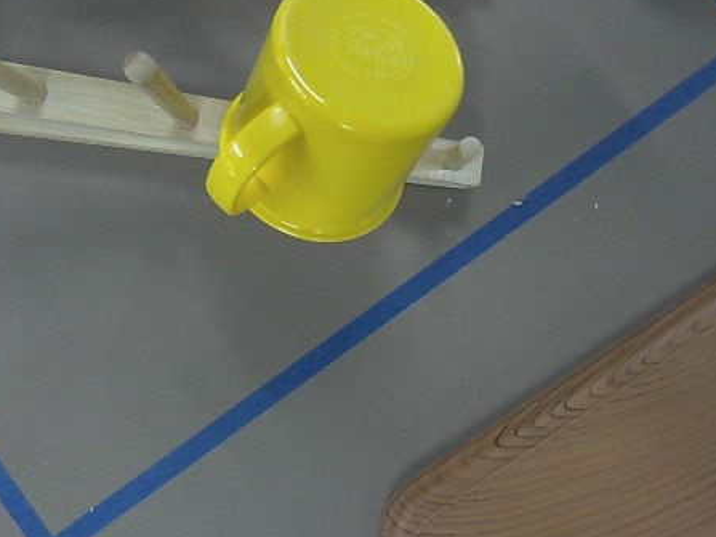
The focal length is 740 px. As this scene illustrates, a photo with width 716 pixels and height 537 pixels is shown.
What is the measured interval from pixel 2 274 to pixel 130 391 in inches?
3.09

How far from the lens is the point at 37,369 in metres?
0.330

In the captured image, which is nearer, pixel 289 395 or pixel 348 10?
pixel 348 10

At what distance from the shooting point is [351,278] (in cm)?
33.9

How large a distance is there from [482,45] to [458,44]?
0.011m

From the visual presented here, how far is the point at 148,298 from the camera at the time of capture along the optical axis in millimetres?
333

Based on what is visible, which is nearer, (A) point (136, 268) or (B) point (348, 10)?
(B) point (348, 10)

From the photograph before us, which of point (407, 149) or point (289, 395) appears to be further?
point (289, 395)

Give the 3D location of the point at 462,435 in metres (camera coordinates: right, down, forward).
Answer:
(0.047, 0.075, 0.342)

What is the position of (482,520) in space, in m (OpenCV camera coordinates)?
(0.054, 0.109, 0.331)

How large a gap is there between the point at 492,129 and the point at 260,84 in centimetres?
13.7

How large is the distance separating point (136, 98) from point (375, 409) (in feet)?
0.557

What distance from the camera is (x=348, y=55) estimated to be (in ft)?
0.758

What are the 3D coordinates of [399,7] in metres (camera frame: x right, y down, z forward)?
(0.014, -0.087, 0.245)

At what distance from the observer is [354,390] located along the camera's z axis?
33.9 cm

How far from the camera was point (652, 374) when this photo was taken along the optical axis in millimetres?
334

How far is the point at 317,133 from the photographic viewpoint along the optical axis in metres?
0.228

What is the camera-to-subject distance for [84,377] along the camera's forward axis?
1.087 ft

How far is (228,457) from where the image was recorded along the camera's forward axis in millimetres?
336

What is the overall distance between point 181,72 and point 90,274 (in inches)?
3.96

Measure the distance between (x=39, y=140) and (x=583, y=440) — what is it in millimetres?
277
